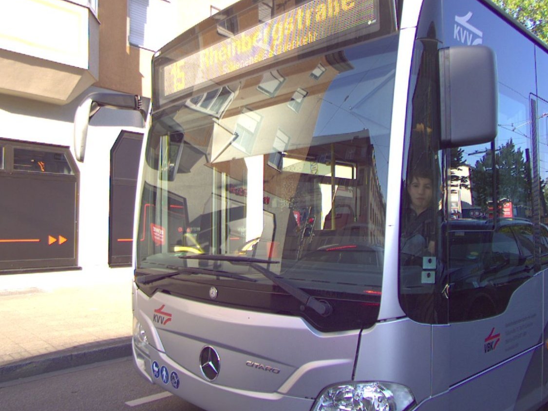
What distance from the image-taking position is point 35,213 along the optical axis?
8907 mm

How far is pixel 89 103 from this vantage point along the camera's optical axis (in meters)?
3.73

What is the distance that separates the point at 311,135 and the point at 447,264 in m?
1.16

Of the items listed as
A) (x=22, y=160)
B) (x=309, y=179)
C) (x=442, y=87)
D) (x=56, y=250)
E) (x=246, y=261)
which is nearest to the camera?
(x=442, y=87)

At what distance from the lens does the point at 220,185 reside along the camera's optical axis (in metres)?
4.83

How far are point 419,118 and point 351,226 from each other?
2.06ft

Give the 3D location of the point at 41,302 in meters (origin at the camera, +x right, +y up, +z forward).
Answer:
(-3.73, -1.50, 7.30)

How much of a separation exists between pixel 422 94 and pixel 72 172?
8697 mm

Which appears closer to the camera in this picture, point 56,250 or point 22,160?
point 56,250

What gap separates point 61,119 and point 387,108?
833 centimetres

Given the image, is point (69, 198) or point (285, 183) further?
point (69, 198)

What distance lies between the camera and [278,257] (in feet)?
10.1

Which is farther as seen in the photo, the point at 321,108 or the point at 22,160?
the point at 22,160

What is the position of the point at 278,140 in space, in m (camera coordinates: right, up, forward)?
(0.02, 0.40, 3.12)

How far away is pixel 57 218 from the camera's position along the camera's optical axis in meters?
9.25

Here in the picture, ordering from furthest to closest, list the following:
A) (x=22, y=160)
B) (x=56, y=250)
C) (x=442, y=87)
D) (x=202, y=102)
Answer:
1. (x=22, y=160)
2. (x=56, y=250)
3. (x=202, y=102)
4. (x=442, y=87)

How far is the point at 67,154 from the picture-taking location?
9.44 metres

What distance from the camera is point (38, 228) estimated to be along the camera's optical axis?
896 centimetres

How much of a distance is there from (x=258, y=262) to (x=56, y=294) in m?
6.30

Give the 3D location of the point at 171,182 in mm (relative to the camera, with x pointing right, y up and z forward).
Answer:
(-876, 188, 4046)

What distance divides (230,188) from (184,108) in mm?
1326

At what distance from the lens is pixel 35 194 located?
8.91 meters

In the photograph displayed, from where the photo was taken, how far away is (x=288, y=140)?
10.1 feet
